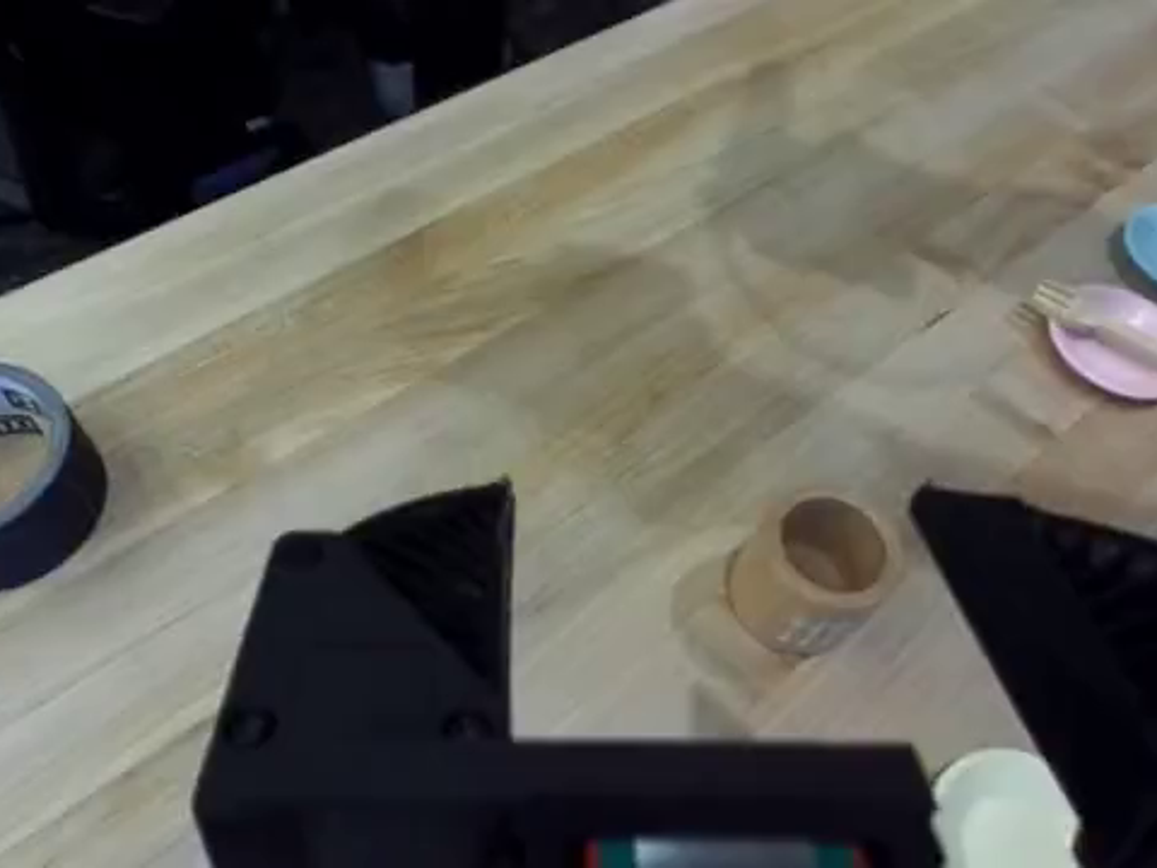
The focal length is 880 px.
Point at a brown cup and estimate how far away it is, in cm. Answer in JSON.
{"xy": [779, 601], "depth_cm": 36.4}
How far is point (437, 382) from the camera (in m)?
0.46
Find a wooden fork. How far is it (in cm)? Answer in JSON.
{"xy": [1059, 305], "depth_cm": 50.1}
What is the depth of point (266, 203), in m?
0.53
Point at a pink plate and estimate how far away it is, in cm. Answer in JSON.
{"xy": [1100, 365], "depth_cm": 48.5}
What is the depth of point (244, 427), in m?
0.44
